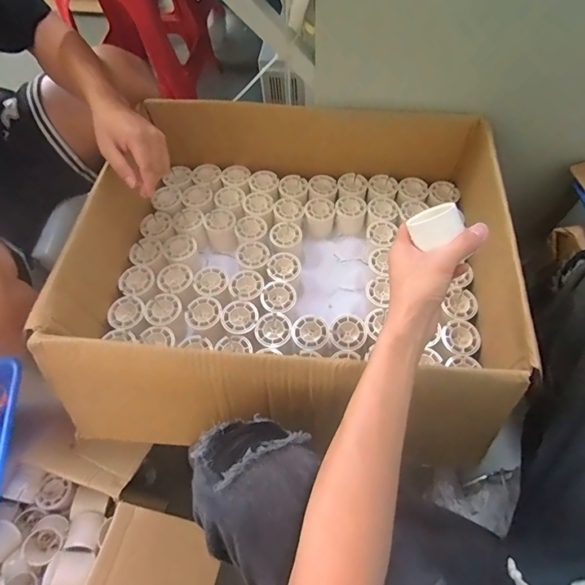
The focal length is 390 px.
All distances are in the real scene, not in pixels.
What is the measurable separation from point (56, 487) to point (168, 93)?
3.434 ft

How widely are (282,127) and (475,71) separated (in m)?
0.35

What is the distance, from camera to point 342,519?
291mm

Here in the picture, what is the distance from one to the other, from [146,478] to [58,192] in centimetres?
60.6

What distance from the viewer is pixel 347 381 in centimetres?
41.8

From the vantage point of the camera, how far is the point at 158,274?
64.0cm

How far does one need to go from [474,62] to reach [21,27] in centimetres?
73.6

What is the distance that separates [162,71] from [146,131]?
76.3cm

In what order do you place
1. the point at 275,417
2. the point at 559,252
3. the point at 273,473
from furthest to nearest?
the point at 559,252, the point at 275,417, the point at 273,473

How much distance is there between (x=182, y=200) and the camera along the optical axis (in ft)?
2.34

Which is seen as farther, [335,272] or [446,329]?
[335,272]

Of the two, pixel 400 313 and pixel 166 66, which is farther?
pixel 166 66

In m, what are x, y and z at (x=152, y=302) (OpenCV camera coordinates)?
(-0.215, 0.015, 0.616)

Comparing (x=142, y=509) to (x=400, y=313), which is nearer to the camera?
(x=400, y=313)

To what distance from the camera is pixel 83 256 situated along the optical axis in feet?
1.86

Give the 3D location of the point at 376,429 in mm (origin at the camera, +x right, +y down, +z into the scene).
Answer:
(69, 111, 319)

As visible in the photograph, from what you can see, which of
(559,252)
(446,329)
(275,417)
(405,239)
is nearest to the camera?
(405,239)

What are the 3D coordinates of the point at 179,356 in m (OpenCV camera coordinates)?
(-0.122, 0.069, 0.434)

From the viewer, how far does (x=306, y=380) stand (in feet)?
1.42

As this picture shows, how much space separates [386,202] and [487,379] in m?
0.38

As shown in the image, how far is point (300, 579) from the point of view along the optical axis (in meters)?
0.29

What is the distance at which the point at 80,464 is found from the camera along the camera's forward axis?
62.1 centimetres

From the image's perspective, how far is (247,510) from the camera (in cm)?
32.4
